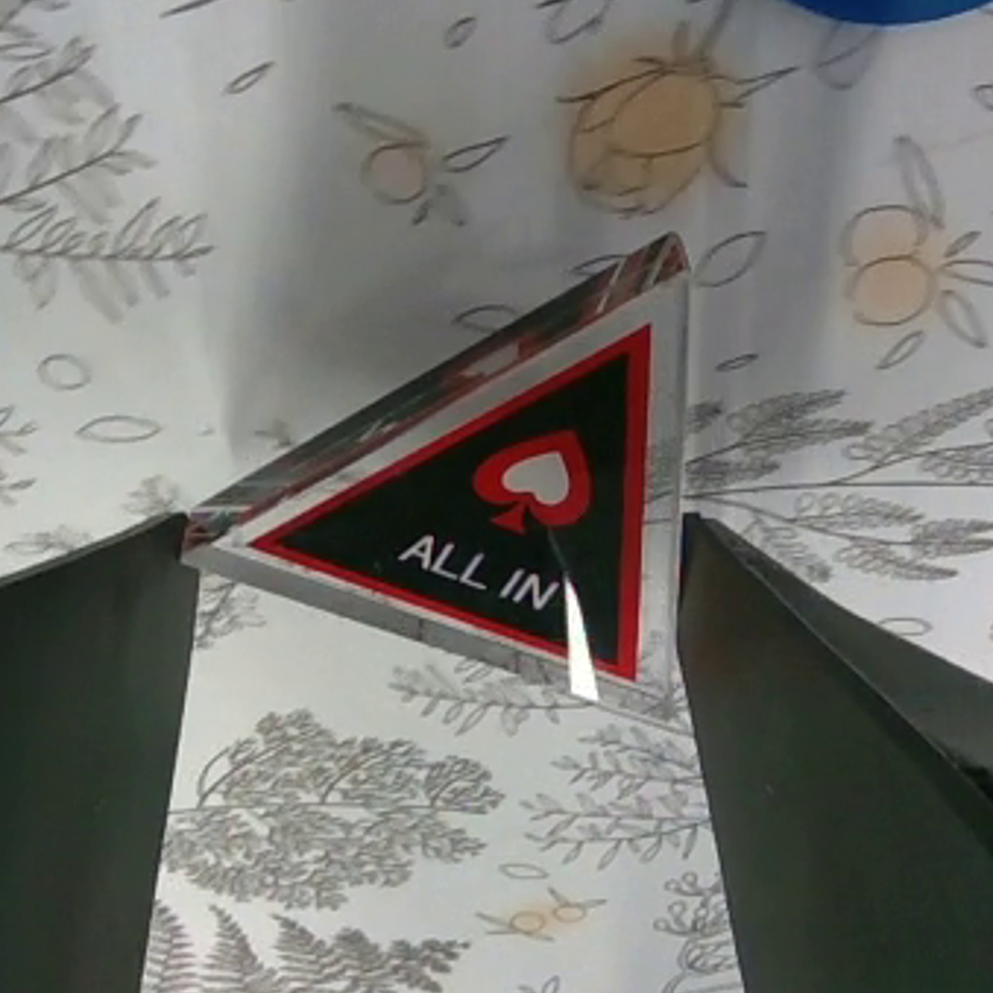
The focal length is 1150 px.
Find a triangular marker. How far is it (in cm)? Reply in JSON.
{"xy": [490, 517], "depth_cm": 13.3}
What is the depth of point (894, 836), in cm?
7.6
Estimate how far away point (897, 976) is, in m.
0.076
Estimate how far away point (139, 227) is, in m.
0.144
